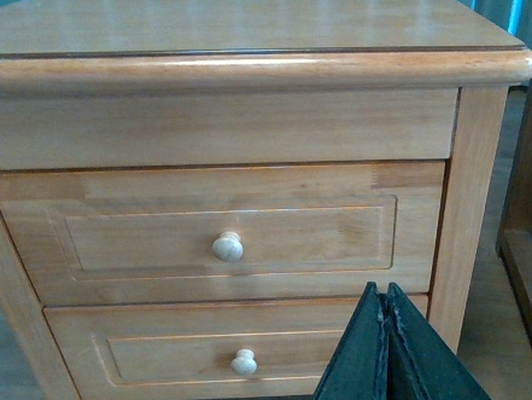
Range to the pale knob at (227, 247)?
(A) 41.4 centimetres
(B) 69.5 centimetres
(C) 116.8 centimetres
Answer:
(A) 41.4 centimetres
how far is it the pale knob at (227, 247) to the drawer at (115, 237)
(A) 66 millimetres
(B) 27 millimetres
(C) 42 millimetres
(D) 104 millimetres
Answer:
(D) 104 millimetres
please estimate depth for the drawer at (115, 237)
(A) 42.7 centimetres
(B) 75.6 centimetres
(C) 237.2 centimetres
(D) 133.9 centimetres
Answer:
(A) 42.7 centimetres
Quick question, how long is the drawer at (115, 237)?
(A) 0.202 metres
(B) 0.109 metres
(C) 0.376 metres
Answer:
(C) 0.376 metres
